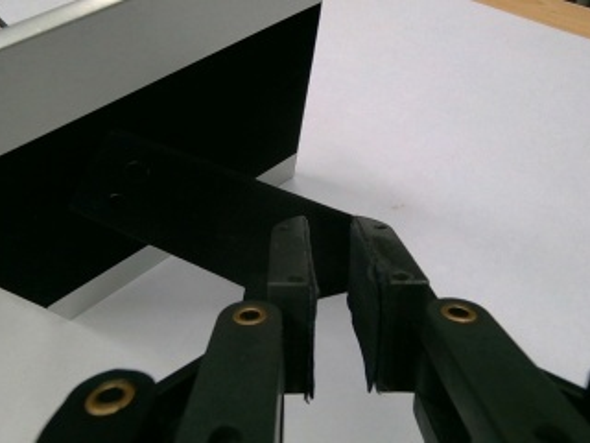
- the depth at point column 198, row 301 in inches? Number only.
= 8.6
- When you look at this picture and think about how far things are from the camera, which would you say is nearer, point column 216, row 141 or point column 163, row 47?
= point column 163, row 47
- how far behind the stand at column 181, row 202, depth-wise, is point column 218, row 135 in inches? Number only.
= 1.7
- What's the depth to point column 115, row 37 in inches? Number only.
= 4.9
- Any idea how far point column 218, row 135 is from the stand at column 181, row 202 in inches? Number only.
= 2.2
